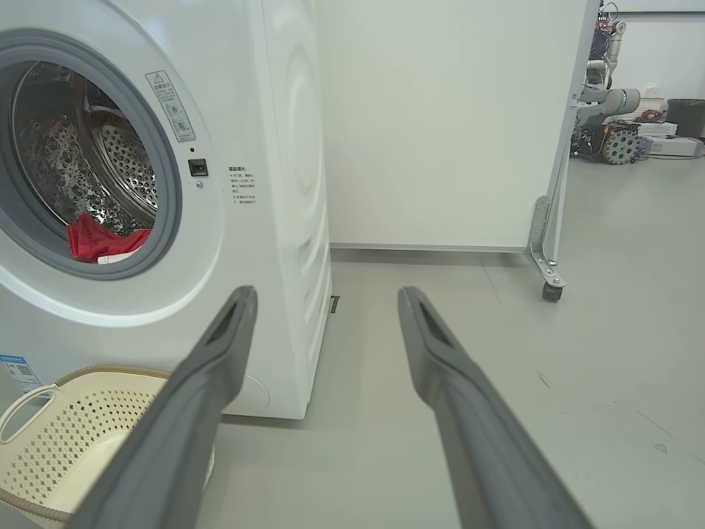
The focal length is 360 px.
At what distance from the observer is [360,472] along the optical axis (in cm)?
57.1

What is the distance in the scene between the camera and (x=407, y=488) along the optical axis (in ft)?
1.81

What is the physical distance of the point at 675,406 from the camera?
2.331 ft

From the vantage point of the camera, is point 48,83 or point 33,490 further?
point 48,83

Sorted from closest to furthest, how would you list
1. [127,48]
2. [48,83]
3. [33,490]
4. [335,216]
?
[127,48], [33,490], [48,83], [335,216]

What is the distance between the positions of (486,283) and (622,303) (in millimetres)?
342

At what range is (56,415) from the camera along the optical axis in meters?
0.51

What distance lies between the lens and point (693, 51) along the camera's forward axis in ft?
8.17

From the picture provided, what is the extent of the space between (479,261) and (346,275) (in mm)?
442

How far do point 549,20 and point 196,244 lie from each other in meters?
0.88

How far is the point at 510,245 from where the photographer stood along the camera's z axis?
1.15m

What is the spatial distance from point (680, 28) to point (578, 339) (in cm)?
272.0

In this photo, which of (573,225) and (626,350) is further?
(573,225)

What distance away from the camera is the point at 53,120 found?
1.908 ft

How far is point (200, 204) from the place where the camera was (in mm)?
454

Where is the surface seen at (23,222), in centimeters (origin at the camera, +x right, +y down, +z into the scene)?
(-50.0, -6.6, 50.2)

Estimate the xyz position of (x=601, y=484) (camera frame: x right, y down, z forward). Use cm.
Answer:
(38.9, 34.4, 56.9)

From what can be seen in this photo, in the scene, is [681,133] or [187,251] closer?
[187,251]

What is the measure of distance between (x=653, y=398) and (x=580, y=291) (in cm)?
40.3

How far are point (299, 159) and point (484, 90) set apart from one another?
58.4 centimetres

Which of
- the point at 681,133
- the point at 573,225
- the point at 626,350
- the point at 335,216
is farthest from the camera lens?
the point at 681,133

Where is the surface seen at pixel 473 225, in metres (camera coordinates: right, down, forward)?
(0.349, -0.113, 1.114)

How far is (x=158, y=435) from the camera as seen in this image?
0.06 meters
